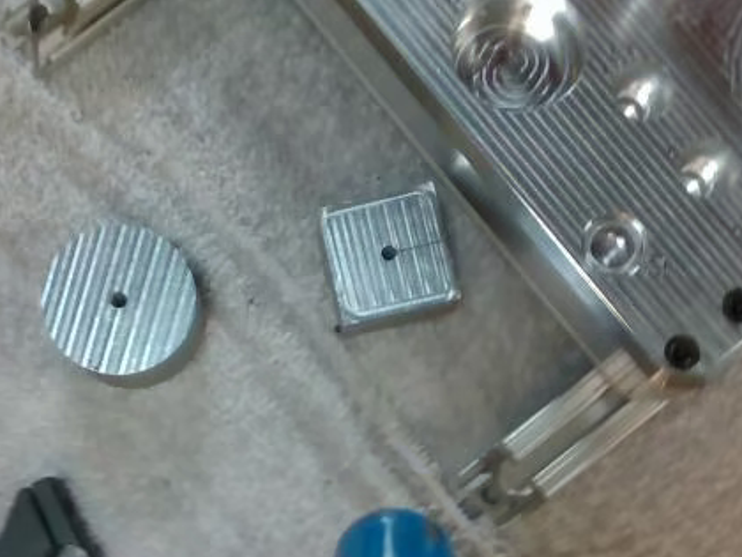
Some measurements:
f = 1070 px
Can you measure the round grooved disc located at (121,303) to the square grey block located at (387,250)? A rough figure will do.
around 0.09 meters
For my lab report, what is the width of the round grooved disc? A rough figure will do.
around 0.05 meters
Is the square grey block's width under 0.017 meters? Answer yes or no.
no
